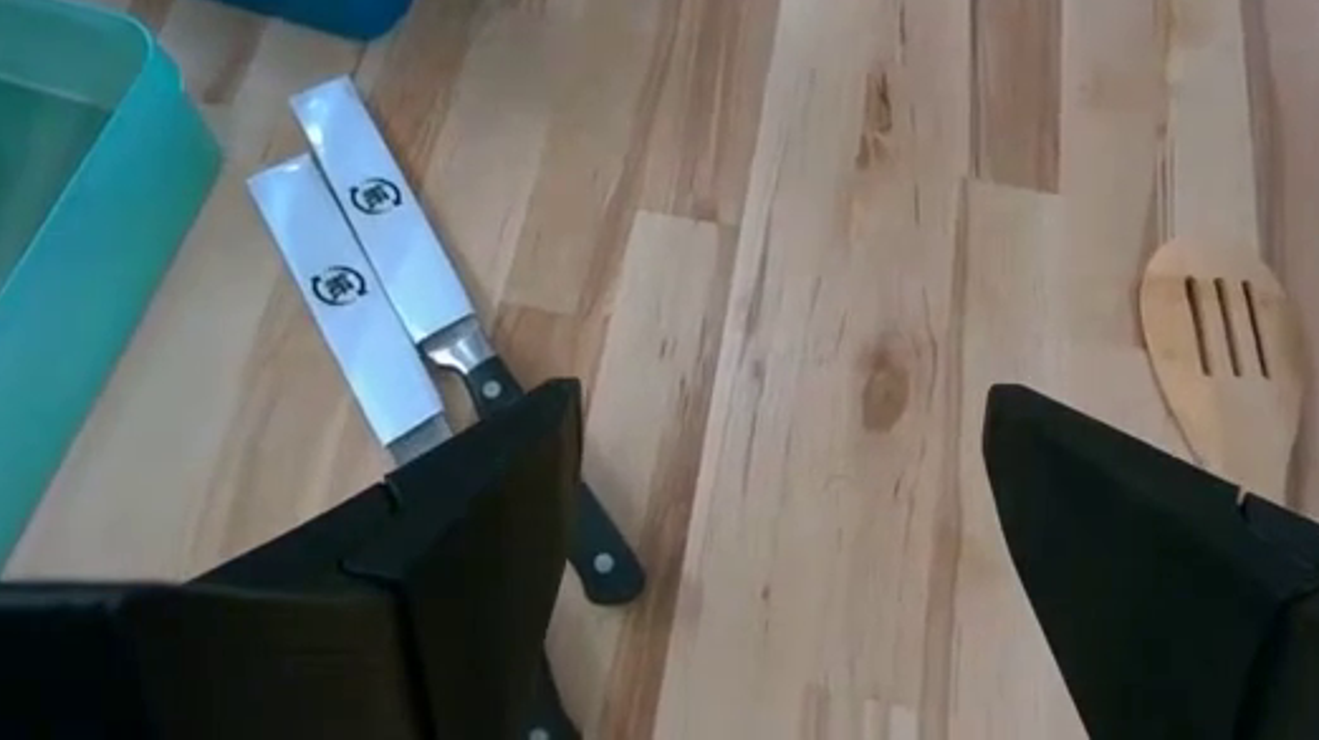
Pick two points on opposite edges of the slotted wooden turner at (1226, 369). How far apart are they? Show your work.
True span ≈ 5.9 cm
Opposite edges: (1157, 376), (1298, 363)
Span in pixels = √((1298 − 1157)² + (376 − 363)²) = 142 px
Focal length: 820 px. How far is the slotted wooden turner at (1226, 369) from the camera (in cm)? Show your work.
Distance = focal length × true span / span in pixels = 820 × 5.9 / 142 = 34.1 cm
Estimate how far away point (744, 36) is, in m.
0.370
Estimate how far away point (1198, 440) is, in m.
0.314
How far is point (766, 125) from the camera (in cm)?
35.5
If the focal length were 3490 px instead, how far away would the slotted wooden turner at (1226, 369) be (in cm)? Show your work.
Distance = focal length × true span / span in pixels = 3490 × 5.9 / 142 = 145.0 cm
